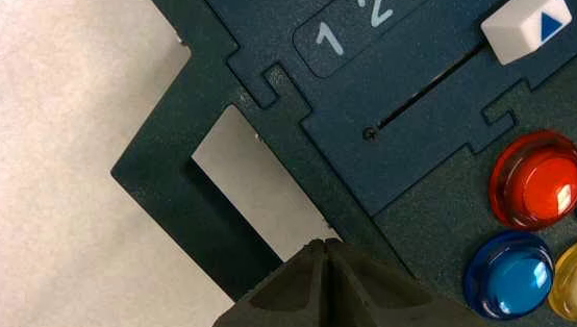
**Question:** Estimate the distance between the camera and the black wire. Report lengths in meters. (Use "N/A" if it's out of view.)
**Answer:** N/A

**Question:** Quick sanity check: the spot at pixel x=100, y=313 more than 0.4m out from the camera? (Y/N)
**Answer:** N

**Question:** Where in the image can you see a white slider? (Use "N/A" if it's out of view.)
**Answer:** x=527, y=22

